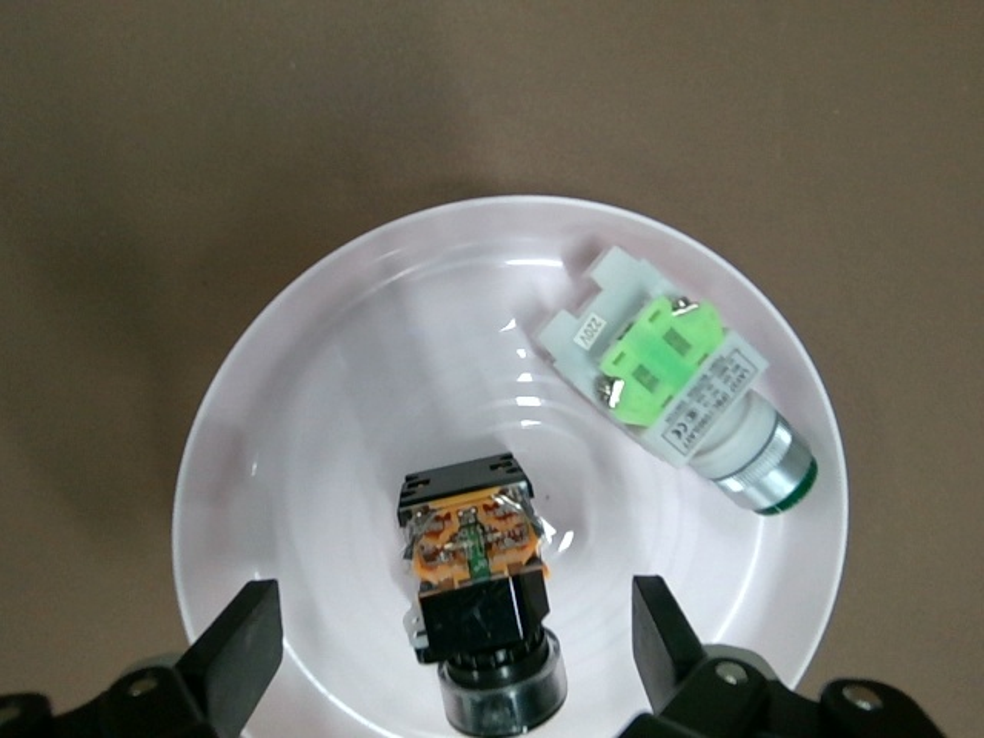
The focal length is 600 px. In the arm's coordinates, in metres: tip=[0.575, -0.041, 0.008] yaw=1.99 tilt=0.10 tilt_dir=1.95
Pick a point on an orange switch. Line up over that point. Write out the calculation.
Orange switch: at (469, 574)
Where the gripper would land: (456, 588)
Offset right in the picture: about 0.003 m
Offset up in the picture: about 0.011 m
Picture right, in the arm's axes = (cos(yaw), sin(yaw)) = (cos(1.99), sin(1.99)) = (-0.407, 0.913)
Picture up, in the arm's axes = (-sin(yaw), cos(yaw)) = (-0.913, -0.407)
Move = offset right * picture right + offset up * picture up = 0.003 * (-0.407, 0.913) + 0.011 * (-0.913, -0.407) = (-0.011, -0.002) m
Goal = tip + move = (0.575, -0.041) + (-0.011, -0.002) = (0.564, -0.043) m
Length of the move = sqrt((-0.011)^2 + (-0.002)^2) = 0.011 m
Lined up to begin with (within 0.02 m)? 0.011 < 0.02, so yes
